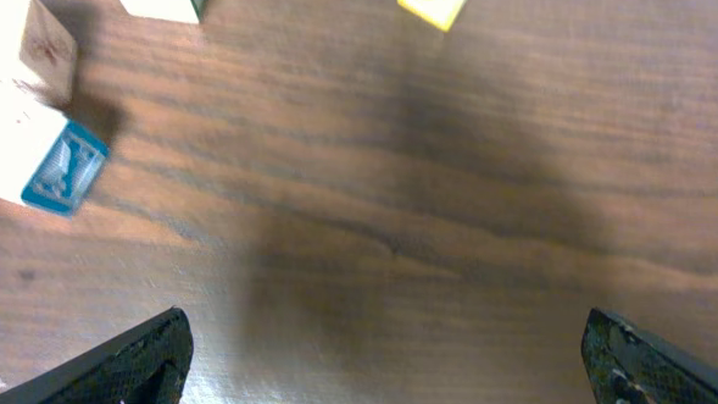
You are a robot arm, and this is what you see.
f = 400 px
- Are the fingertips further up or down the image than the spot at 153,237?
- down
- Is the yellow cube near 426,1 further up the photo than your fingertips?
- yes
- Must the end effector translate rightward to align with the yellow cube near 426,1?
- yes
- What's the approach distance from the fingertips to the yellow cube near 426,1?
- 138 mm
